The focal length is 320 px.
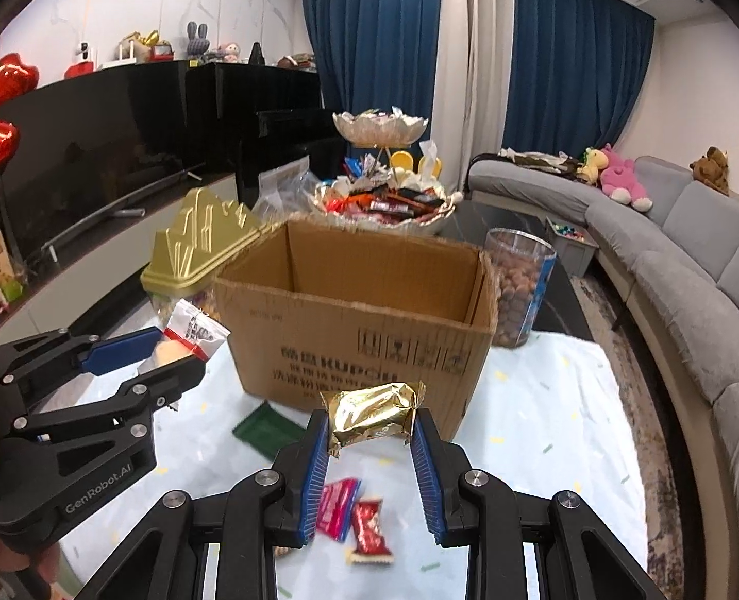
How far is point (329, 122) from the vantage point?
88.52 inches

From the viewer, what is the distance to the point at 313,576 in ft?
0.58

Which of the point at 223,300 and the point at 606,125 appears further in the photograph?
the point at 606,125

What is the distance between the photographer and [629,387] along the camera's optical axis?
833mm

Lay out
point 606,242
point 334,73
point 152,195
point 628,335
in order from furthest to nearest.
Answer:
point 334,73 → point 152,195 → point 606,242 → point 628,335

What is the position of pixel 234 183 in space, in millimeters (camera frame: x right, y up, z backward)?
(-758, 677, -1610)

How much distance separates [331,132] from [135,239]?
1.80 meters

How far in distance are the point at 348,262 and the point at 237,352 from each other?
0.16m

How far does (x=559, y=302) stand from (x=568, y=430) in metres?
0.31

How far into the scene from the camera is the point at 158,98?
1149 mm

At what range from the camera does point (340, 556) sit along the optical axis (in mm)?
192

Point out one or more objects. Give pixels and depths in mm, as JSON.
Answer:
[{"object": "crinkled gold foil packet", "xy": [374, 409], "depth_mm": 113}]

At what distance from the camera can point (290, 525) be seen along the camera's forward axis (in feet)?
0.19

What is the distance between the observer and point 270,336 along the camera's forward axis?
260 mm

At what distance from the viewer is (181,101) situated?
130.9 centimetres

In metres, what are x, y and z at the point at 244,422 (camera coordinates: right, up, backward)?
(-0.130, -0.123, -0.292)

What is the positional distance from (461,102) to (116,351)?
8.646 ft

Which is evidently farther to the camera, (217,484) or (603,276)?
(603,276)
